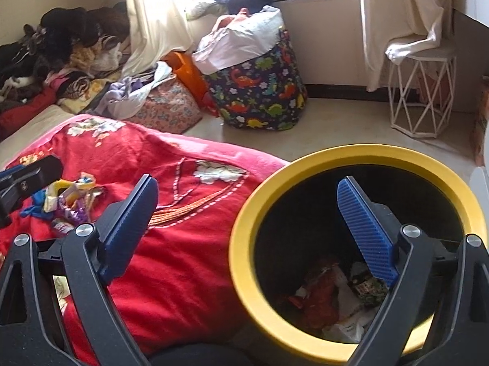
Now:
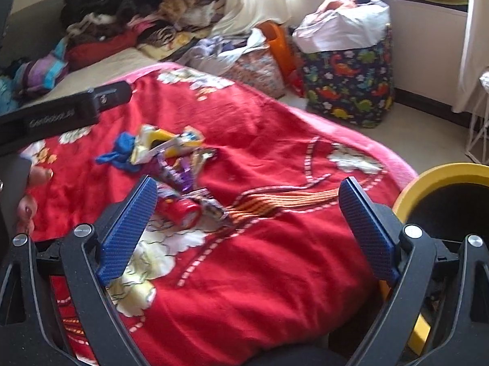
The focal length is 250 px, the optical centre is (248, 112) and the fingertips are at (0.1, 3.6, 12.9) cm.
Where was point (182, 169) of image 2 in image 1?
[78, 209]
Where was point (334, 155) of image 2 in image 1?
[199, 170]
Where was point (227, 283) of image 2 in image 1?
[114, 292]
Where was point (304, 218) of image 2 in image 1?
[166, 231]
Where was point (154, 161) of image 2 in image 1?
[59, 206]
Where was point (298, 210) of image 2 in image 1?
[162, 225]
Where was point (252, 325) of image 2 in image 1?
[137, 324]
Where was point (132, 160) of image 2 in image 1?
[45, 209]
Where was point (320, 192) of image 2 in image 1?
[183, 207]
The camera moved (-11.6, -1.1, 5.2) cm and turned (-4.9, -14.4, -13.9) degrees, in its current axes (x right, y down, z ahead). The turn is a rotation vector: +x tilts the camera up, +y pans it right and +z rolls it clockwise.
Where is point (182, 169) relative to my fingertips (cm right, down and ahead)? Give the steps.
Same point in image 1: (78, 209)
Lens distortion: too large to triangulate
Depth ≈ 31.1 cm
Right of the camera ≈ -8.5 cm
Down from the camera ≈ 7.4 cm
From the fingertips = (right, down, depth) − fingertips = (-8.5, 7.4, 31.1) − (0.1, 3.6, 12.9) = (-8.6, 3.8, 18.2) cm
Between the fingers? no
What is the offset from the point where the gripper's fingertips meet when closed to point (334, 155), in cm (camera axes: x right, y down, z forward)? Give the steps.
Same point in image 1: (199, 170)
Lens distortion: too large to triangulate
Depth ≈ 33.0 cm
Right of the camera ≈ 12.0 cm
Down from the camera ≈ 5.9 cm
From the fingertips = (right, down, depth) − fingertips = (12.0, 5.9, 33.0) − (0.1, 3.6, 12.9) = (11.9, 2.3, 20.1) cm
Between the fingers? no
